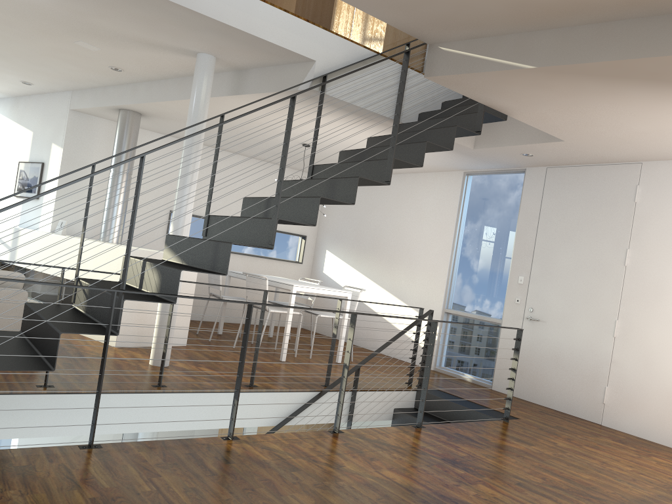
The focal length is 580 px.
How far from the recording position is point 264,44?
159 inches

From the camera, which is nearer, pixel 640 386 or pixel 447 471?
pixel 447 471

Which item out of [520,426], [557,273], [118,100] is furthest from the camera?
[118,100]

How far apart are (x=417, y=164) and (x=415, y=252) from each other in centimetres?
312

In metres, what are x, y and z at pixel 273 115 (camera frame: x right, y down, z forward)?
(-0.56, -1.35, 5.19)

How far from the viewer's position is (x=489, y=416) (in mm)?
4510

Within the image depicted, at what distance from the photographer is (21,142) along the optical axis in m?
6.91

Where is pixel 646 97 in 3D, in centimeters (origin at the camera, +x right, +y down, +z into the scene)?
(179, -98, 336)

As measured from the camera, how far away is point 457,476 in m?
2.95

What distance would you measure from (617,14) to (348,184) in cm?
162

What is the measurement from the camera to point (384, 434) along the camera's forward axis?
352 cm

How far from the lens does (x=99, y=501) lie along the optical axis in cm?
208

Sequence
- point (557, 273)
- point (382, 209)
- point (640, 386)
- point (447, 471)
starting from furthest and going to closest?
point (382, 209)
point (557, 273)
point (640, 386)
point (447, 471)

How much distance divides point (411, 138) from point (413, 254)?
2779 mm

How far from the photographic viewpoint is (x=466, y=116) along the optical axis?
4.08 meters

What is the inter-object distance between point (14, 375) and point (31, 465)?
1.47 meters

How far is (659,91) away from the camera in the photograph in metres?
3.24

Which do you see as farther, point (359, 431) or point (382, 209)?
point (382, 209)

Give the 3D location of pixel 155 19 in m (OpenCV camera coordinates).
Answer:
(-1.21, -1.65, 3.88)

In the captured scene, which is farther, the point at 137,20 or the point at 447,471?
the point at 137,20

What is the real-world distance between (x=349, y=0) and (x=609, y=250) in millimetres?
3127

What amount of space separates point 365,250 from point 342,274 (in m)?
0.54

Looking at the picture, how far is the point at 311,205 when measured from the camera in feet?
10.8
